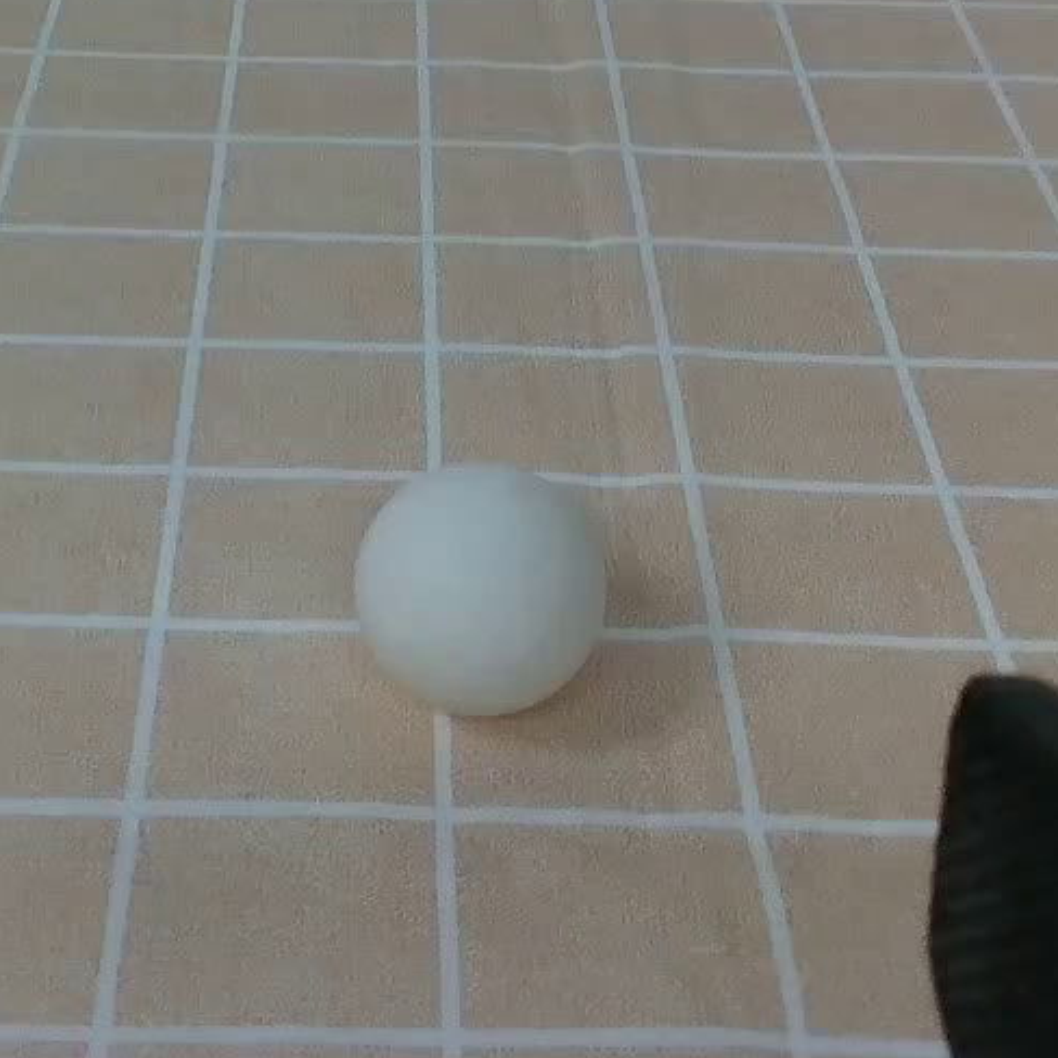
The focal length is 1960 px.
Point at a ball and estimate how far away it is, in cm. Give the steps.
Pixel: (482, 590)
Edges: (354, 591), (608, 591)
Apparent size = 608 − 354 = 254 px
True size ≈ 4.0 cm
Distance from the camera = focal length × true size / apparent size = 1960 × 4.0 / 254 = 30.9 cm
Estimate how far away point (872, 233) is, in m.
0.440
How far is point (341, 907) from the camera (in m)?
0.291
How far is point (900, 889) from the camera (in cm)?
29.6
